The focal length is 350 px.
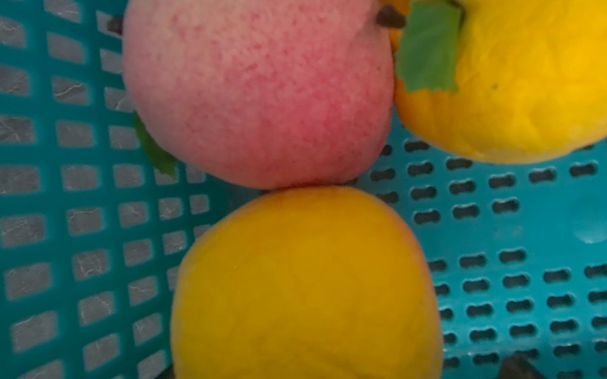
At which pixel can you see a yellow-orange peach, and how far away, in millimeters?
(304, 334), 73 millimeters

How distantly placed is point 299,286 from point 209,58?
48 mm

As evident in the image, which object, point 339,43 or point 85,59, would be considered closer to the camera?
point 339,43

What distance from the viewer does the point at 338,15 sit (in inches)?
2.98

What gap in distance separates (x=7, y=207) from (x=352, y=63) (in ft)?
0.267

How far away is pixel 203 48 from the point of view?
0.074 meters

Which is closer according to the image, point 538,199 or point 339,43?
point 339,43

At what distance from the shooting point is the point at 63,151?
0.096 m

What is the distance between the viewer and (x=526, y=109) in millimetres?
73

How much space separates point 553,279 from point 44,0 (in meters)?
0.184

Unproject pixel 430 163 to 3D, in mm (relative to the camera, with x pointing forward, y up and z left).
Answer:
(134, 10, -51)

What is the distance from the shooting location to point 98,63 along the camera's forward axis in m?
0.106

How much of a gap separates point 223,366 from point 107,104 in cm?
7.8

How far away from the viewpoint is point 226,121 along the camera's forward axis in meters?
0.078

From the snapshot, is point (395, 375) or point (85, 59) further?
point (85, 59)

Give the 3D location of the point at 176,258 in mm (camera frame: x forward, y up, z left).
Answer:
(122, -21, 40)

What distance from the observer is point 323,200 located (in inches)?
3.32

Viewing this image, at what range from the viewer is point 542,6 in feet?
0.207
